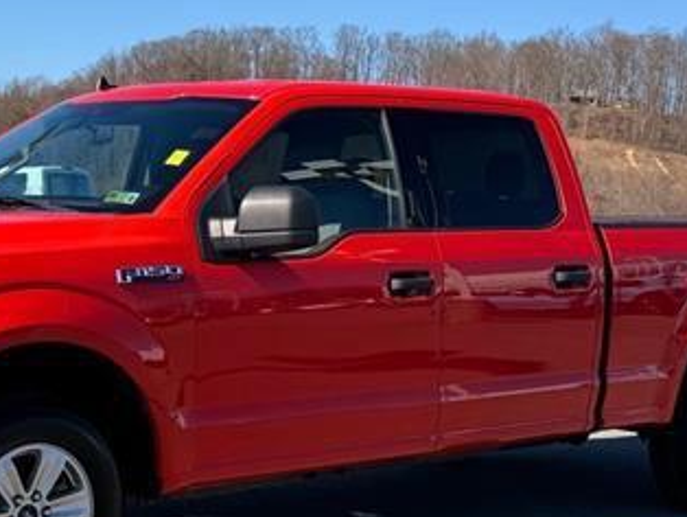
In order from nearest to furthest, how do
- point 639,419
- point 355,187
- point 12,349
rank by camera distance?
point 12,349 < point 355,187 < point 639,419

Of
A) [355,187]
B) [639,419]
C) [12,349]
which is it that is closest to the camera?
[12,349]

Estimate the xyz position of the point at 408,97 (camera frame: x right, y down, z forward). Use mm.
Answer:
(286, -723, 5906)

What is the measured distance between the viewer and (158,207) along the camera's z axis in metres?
4.85

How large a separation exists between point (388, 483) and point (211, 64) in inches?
1667

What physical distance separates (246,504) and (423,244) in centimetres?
187

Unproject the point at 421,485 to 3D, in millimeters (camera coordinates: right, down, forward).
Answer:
(434, 1274, 7323)

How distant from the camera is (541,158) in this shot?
6.43m

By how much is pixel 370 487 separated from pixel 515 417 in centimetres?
142

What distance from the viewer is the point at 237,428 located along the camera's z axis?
4932mm

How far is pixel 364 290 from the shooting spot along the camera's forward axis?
5.28 meters

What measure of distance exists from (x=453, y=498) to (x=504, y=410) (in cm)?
126

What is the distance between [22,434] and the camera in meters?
4.37

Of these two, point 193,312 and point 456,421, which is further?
point 456,421

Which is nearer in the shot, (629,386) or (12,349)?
(12,349)

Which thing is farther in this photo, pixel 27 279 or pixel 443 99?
pixel 443 99

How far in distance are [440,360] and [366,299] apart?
533 millimetres

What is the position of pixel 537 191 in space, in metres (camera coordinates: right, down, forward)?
(0.92, -0.32, 6.33)

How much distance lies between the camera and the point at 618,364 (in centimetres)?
646

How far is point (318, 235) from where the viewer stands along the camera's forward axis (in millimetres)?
5014

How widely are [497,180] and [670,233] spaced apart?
1.16 m

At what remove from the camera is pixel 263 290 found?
495cm

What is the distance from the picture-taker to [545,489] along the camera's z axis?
743cm
